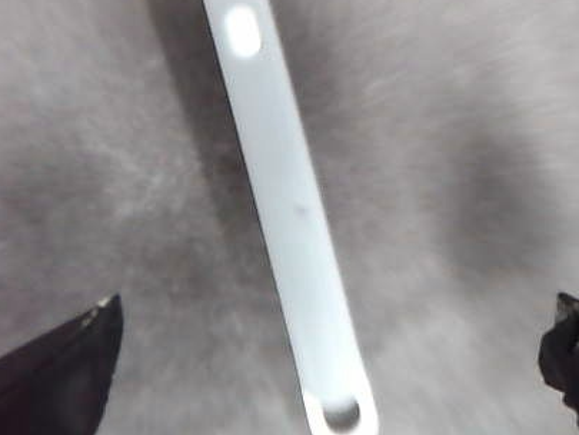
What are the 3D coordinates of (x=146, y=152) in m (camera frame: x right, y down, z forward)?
(-0.045, -0.021, 0.208)

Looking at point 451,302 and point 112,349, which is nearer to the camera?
point 112,349

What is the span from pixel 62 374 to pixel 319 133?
12.1 cm

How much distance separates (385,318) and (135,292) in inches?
3.01

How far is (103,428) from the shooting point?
0.640 ft

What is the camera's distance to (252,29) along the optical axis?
19.4cm

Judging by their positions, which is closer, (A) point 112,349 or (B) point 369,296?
(A) point 112,349

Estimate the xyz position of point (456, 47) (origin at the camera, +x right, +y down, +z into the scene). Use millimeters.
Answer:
(57, -58, 216)

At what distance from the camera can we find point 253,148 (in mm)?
193

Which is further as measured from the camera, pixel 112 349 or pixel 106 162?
pixel 106 162

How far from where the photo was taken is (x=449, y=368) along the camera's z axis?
199 millimetres

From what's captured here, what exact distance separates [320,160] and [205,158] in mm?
37

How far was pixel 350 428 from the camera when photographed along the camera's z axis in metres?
0.193

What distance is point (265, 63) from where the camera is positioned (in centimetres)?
19.3

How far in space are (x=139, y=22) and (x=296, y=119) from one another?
0.214 feet

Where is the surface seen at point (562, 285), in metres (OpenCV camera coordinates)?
(0.087, 0.022, 0.203)

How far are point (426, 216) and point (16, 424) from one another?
13.8cm

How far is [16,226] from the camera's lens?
0.669ft

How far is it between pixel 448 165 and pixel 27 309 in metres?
0.136

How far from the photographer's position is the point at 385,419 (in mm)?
196

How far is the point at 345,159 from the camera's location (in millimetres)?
209
